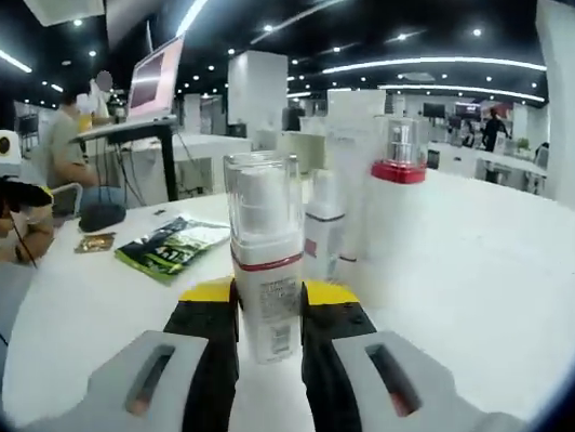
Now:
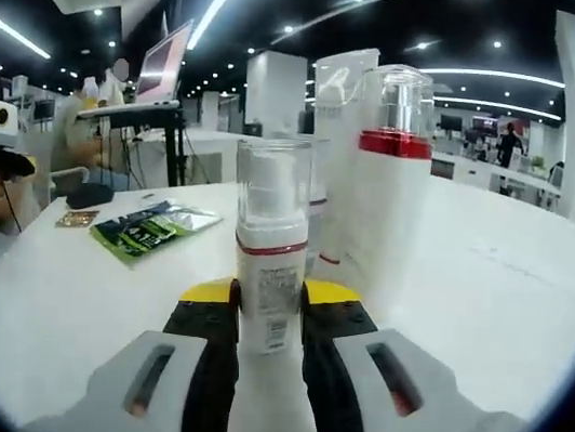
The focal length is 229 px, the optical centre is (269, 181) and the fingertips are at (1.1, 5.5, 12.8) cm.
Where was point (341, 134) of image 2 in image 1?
[350, 159]
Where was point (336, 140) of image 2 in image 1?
[348, 167]
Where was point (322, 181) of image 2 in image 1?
[340, 200]
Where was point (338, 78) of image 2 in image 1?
[345, 113]
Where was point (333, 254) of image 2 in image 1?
[350, 254]
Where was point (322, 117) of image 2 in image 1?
[331, 143]
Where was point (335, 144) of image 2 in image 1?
[345, 167]
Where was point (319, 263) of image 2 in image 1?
[339, 263]
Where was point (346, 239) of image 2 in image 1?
[363, 242]
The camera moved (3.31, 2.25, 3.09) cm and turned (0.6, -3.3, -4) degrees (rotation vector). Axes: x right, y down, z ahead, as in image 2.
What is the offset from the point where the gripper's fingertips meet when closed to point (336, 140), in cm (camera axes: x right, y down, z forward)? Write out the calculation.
In image 1: (348, 167)
Lens distortion: too large to triangulate
Depth ~ 14.1 cm
Right of the camera ~ 4.3 cm
Down from the camera ~ -2.6 cm
From the fingertips = (right, down, depth) - fingertips = (4.3, -2.6, 14.1) - (1.1, 5.5, 12.8) = (3.2, -8.1, 1.3) cm
Is that point where the fingertips would close? no
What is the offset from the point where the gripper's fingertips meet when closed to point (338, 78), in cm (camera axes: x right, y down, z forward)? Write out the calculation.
In image 1: (345, 113)
Lens distortion: too large to triangulate
Depth ~ 14.2 cm
Right of the camera ~ 4.8 cm
Down from the camera ~ -7.1 cm
From the fingertips = (right, down, depth) - fingertips = (4.8, -7.1, 14.2) - (1.1, 5.5, 12.8) = (3.7, -12.6, 1.4) cm
Is that point where the fingertips would close? no
